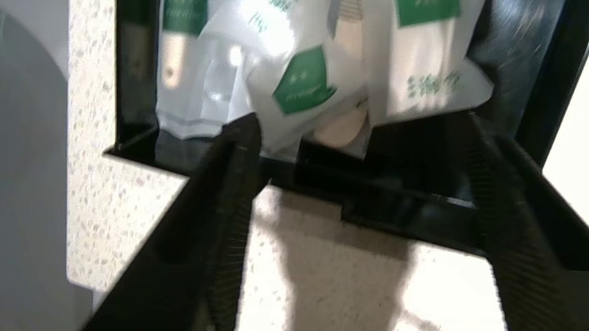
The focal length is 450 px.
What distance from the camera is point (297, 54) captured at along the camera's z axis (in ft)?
0.666

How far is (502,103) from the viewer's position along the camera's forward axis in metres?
0.214

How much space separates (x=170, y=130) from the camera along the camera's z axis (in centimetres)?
26.4

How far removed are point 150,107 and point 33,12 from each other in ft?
1.362

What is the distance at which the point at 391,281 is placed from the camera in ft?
0.897

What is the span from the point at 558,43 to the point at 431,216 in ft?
0.328

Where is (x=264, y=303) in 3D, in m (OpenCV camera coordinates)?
(-0.019, 0.091, 0.302)

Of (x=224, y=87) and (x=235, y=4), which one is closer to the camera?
(x=235, y=4)

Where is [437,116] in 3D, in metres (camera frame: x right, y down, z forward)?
(0.073, -0.025, 0.223)

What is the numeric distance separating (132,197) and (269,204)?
0.307 ft

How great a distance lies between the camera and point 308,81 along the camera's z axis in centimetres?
20.5

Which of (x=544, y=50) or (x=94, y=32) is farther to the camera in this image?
(x=94, y=32)

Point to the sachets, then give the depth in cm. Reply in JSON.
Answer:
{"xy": [298, 35], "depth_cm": 20.3}

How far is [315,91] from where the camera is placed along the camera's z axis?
20.7 cm

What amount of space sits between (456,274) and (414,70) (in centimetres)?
12.7

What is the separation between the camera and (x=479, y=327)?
0.878 feet

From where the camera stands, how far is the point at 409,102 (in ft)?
0.697

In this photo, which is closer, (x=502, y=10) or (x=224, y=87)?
(x=502, y=10)
